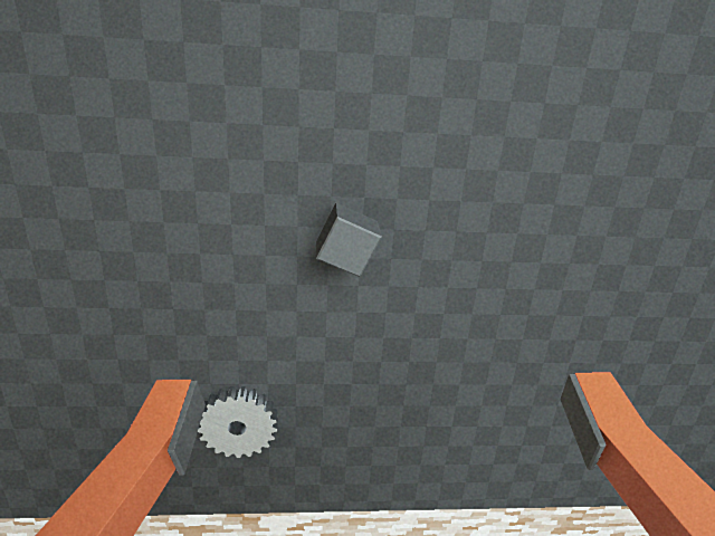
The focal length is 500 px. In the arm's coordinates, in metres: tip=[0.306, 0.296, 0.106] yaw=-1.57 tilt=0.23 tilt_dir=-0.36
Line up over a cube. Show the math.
Cube: at (348, 239)
Where the gripper would land: (357, 258)
Gap right in the image ≈ -0.005 m
Gap up in the image ≈ 0.017 m
Image right, in the arm's axes = (cos(yaw), sin(yaw)) = (cos(-1.57), sin(-1.57)) = (0.001, -1.000)
Image up, in the arm's axes = (-sin(yaw), cos(yaw)) = (1.000, 0.001)
Move = gap right × image right + gap up × image up = -0.005 × (0.001, -1.000) + 0.017 × (1.000, 0.001) = (0.017, 0.005) m
Goal = tip + move = (0.306, 0.296) + (0.017, 0.005) = (0.323, 0.301) m
Distance to move = √(0.017² + 0.005²) = 0.018 m
Already lined up (within 0.02 m)? 0.018 < 0.02, so yes
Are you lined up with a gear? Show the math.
Gear: at (242, 411)
Where the gripper would land: (357, 258)
Gap right in the image ≈ -0.058 m
Gap up in the image ≈ -0.072 m
Image right, in the arm's axes = (cos(yaw), sin(yaw)) = (cos(-1.57), sin(-1.57)) = (0.001, -1.000)
Image up, in the arm's axes = (-sin(yaw), cos(yaw)) = (1.000, 0.001)
Move = gap right × image right + gap up × image up = -0.058 × (0.001, -1.000) + (-0.072) × (1.000, 0.001) = (-0.072, 0.058) m
Goal = tip + move = (0.306, 0.296) + (-0.072, 0.058) = (0.234, 0.354) m
Distance to move = √((-0.072)² + 0.058²) = 0.092 m
Lined up (within 0.02 m)? 0.092 ≥ 0.02, so no
